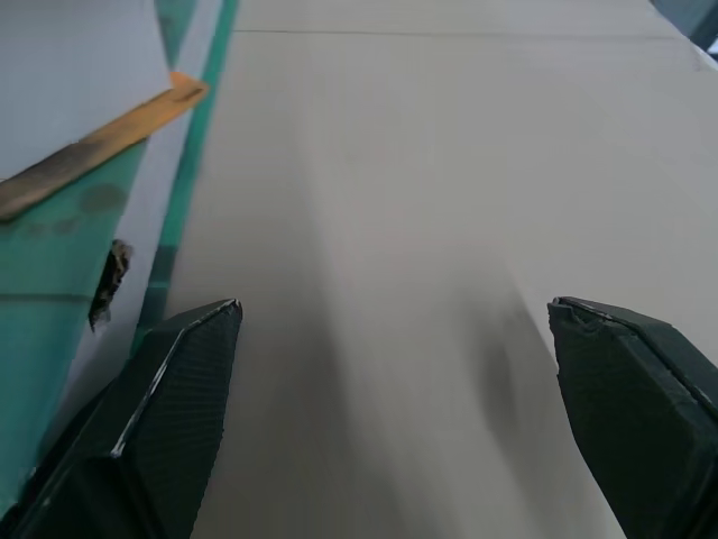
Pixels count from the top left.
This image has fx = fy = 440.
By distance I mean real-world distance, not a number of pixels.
the spot at pixel (423, 355) ↔ the spot at pixel (463, 325) distance: 0.5 inches.
the spot at pixel (463, 325) z-depth: 4.4 inches.
extra depth of the spot at pixel (423, 355) over the spot at pixel (167, 421): 1.6 inches.
measured distance the spot at pixel (246, 345) to the spot at pixel (92, 340): 1.4 inches.
3D distance between the spot at pixel (315, 263) and the spot at pixel (185, 197): 1.7 inches.
